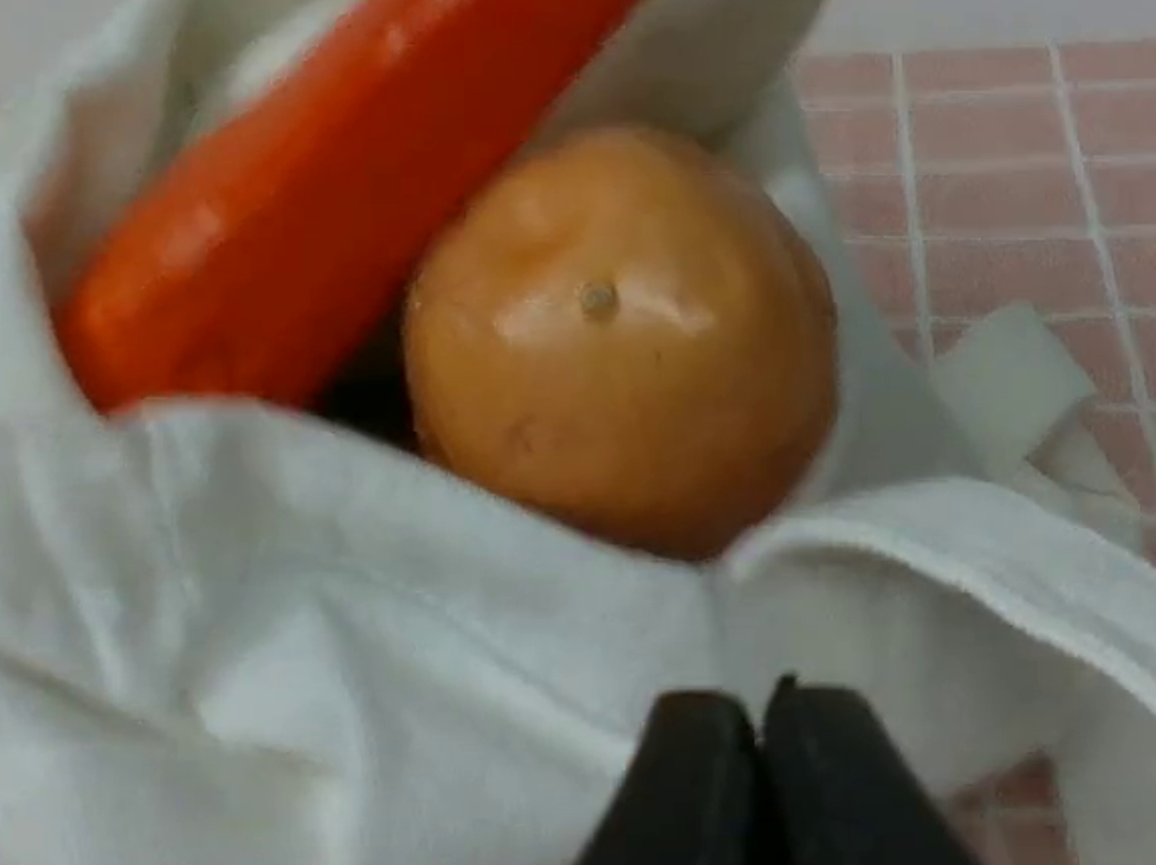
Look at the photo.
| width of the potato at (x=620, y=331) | 6.3 centimeters |
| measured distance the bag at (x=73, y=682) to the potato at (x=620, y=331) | 8.5 centimeters |
